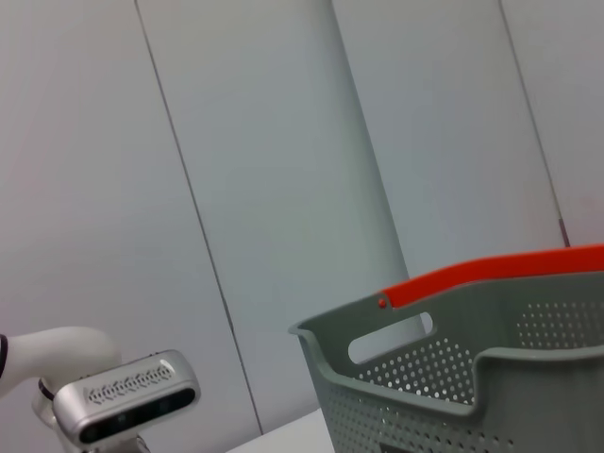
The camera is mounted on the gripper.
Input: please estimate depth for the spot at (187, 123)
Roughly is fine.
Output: 90 cm
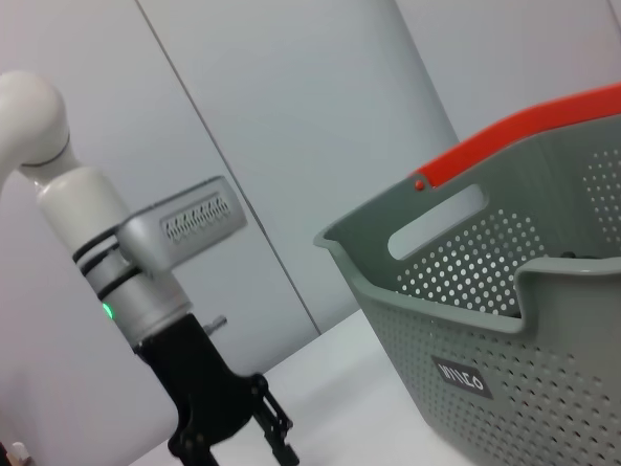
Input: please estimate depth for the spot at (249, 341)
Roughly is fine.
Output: 89 cm
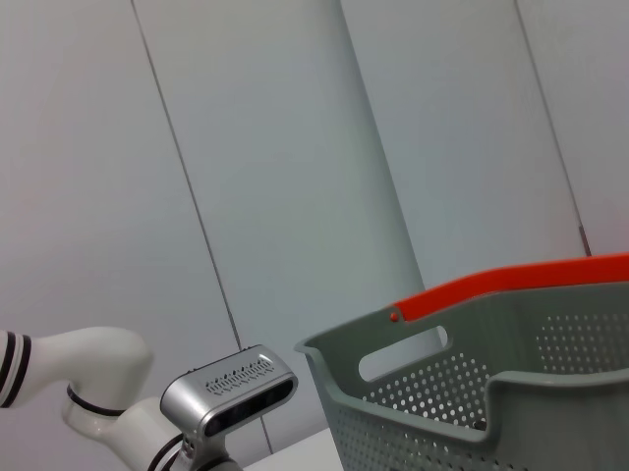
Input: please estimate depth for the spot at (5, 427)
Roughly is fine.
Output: 76 cm
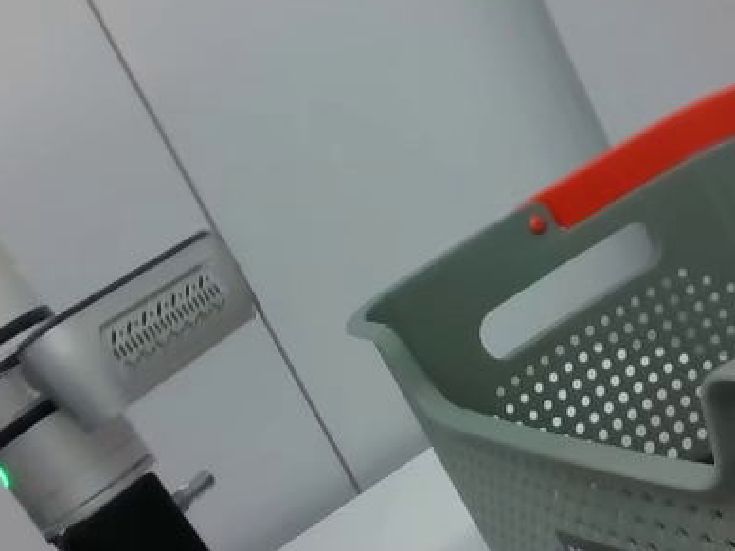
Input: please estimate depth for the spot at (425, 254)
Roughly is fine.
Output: 94 cm
